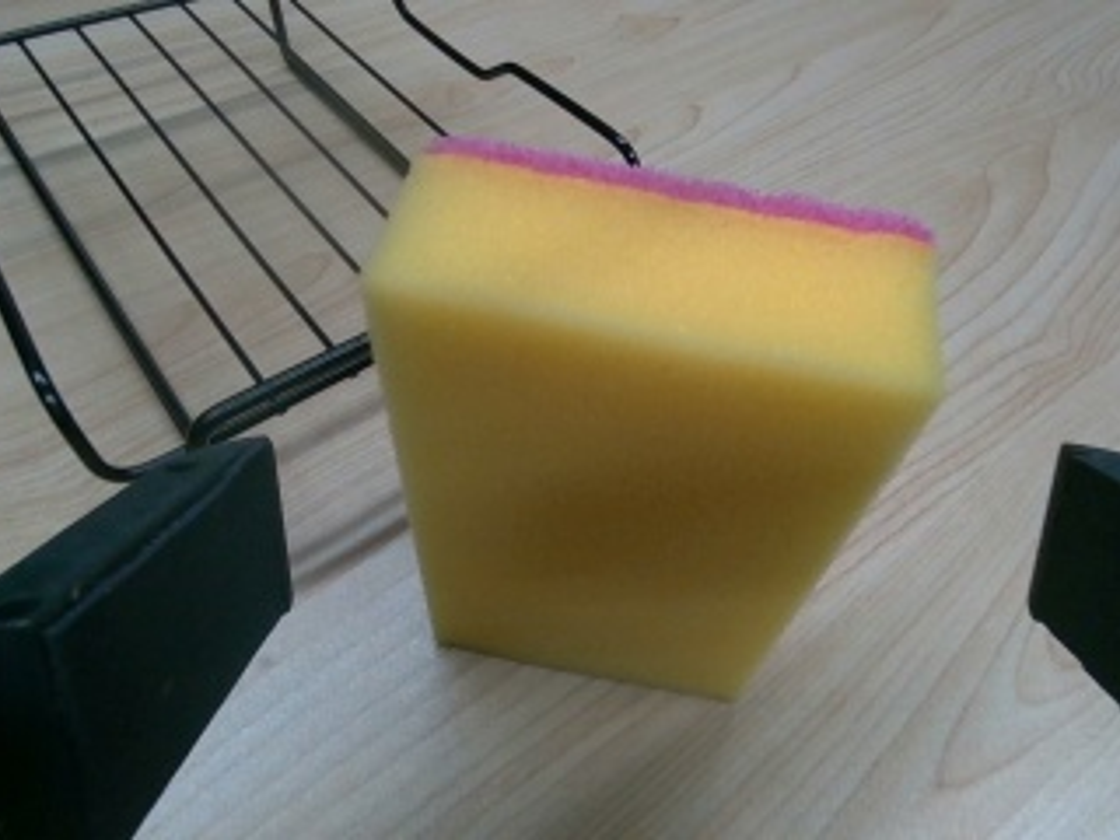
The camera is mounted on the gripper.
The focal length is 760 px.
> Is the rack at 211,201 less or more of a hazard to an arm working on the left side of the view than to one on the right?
More
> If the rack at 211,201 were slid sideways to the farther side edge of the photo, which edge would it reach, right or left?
Right
